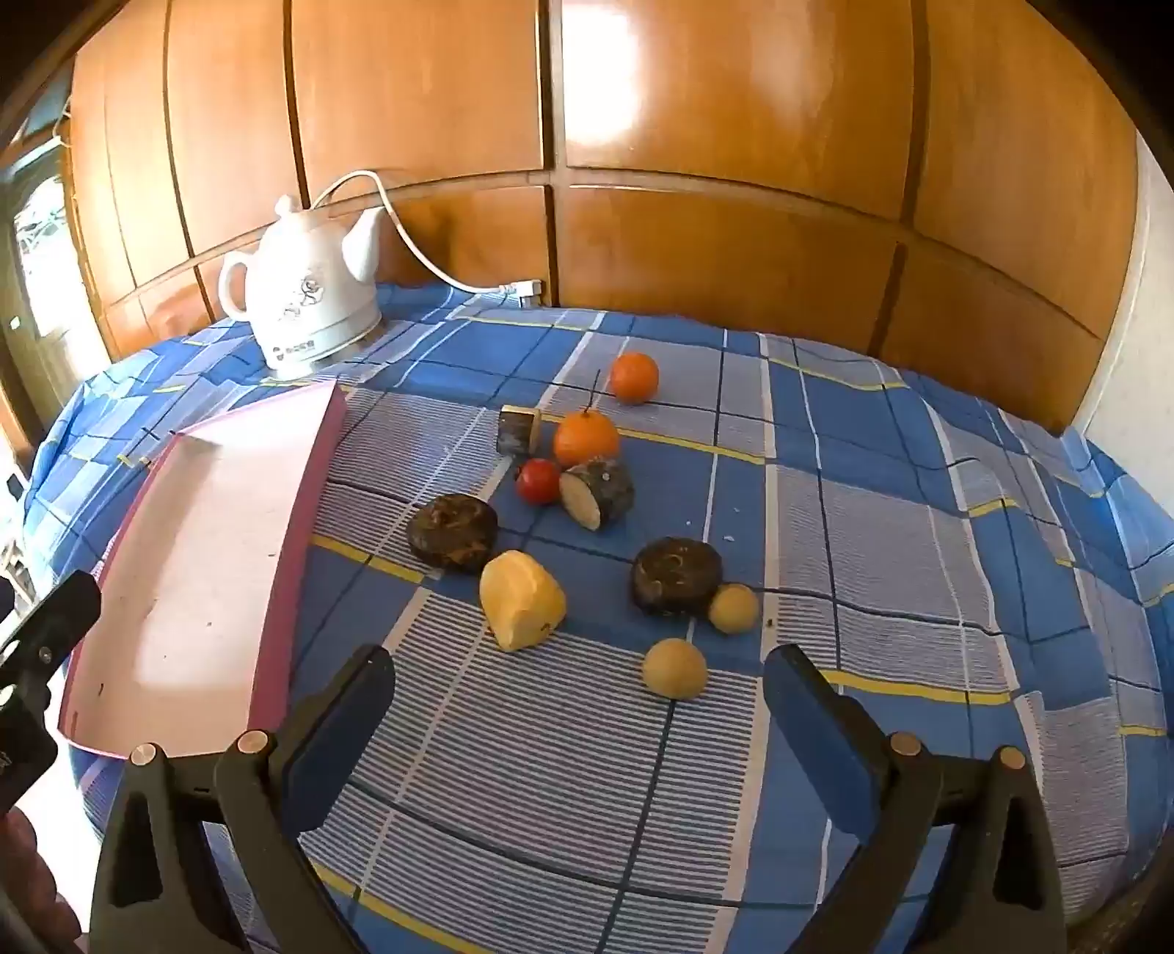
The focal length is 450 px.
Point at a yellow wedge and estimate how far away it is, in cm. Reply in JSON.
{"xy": [521, 601], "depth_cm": 18.3}
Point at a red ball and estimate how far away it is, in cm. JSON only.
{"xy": [537, 481], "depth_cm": 24.9}
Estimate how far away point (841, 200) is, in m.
0.314
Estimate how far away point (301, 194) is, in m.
0.434
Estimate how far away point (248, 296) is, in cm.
34.2
